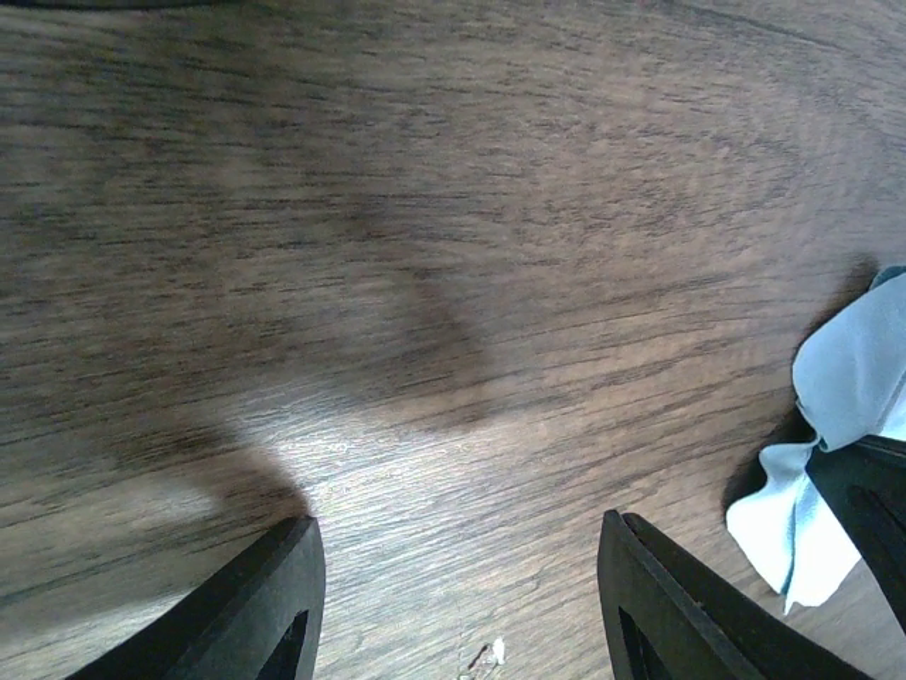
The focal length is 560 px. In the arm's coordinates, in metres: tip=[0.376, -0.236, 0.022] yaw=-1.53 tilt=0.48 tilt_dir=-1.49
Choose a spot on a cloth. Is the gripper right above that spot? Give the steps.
Cloth: at (851, 364)
Where the gripper would land: (428, 500)
Offset right in the picture ≈ 0.125 m
Offset up in the picture ≈ 0.003 m
Picture right, in the arm's axes = (cos(yaw), sin(yaw)) = (cos(-1.53), sin(-1.53)) = (0.041, -0.999)
Picture up, in the arm's axes = (-sin(yaw), cos(yaw)) = (0.999, 0.041)
Move = offset right · picture right + offset up · picture up = 0.125 · (0.041, -0.999) + 0.003 · (0.999, 0.041) = (0.008, -0.125) m
New position = tip + move = (0.376, -0.236) + (0.008, -0.125) = (0.384, -0.361) m
Distance to move = √(0.008² + (-0.125)²) = 0.125 m
Lined up (within 0.02 m)? 0.125 ≥ 0.02, so no
